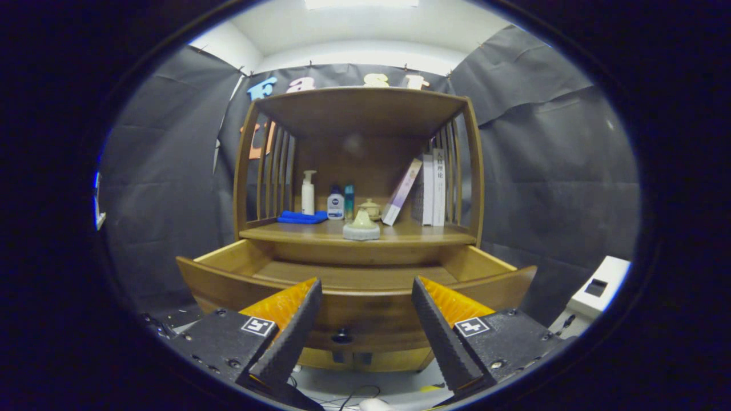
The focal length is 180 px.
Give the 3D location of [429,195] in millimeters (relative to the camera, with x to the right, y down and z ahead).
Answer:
(173, -44, 524)

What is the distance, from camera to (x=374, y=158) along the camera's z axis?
0.676 m

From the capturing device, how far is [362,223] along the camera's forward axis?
35.2cm

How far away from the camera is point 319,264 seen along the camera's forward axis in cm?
47.0

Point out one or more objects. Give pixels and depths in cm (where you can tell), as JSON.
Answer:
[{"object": "counter", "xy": [422, 232]}, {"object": "blue cloth", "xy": [302, 217], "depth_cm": 54.3}, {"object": "pump bottle", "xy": [308, 193], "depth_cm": 60.9}, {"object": "drawer", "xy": [354, 276], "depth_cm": 41.6}, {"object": "round lidded dish", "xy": [371, 209]}]

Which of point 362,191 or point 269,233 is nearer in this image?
point 269,233

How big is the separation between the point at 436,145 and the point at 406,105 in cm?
22.5

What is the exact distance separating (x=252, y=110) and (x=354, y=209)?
20.61 inches

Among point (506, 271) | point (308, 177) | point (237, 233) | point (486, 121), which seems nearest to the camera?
point (506, 271)

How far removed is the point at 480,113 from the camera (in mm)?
849

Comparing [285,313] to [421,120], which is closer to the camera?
[285,313]

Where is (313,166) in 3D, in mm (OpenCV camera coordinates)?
(-222, -188, 678)

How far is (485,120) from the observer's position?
2.686ft

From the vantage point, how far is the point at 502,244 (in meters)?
0.744

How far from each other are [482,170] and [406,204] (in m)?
0.368

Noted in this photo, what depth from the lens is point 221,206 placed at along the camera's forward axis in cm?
85.1

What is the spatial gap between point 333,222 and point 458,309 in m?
0.523

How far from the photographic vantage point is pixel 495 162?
79.9 cm
